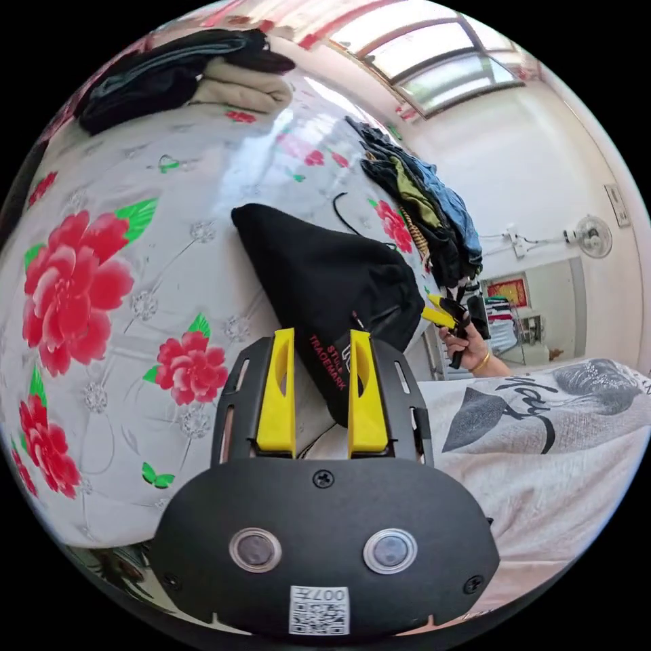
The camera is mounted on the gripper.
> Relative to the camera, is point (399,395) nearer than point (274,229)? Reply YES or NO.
YES.
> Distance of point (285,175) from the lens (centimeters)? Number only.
26.6
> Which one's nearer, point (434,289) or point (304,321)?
point (304,321)
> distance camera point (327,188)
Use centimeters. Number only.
32.9
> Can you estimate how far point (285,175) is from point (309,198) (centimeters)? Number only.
6.2
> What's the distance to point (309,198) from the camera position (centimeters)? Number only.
29.1
